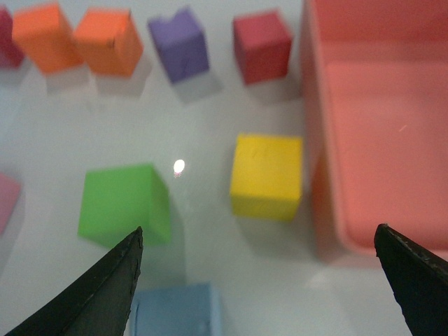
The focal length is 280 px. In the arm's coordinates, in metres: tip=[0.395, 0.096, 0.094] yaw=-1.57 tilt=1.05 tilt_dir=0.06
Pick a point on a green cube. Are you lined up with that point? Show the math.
Green cube: at (124, 203)
Spot straight below the gripper: (249, 294)
Offset right in the image ≈ -0.104 m
Offset up in the image ≈ 0.063 m
Image right, in the arm's axes = (cos(yaw), sin(yaw)) = (cos(-1.57), sin(-1.57)) = (0.001, -1.000)
Image up, in the arm's axes = (-sin(yaw), cos(yaw)) = (1.000, 0.001)
Move = offset right × image right + offset up × image up = -0.104 × (0.001, -1.000) + 0.063 × (1.000, 0.001) = (0.063, 0.104) m
New position = tip + move = (0.395, 0.096) + (0.063, 0.104) = (0.458, 0.200) m
Distance to move = √(0.063² + 0.104²) = 0.122 m
Lined up (within 0.02 m)? 0.122 ≥ 0.02, so no
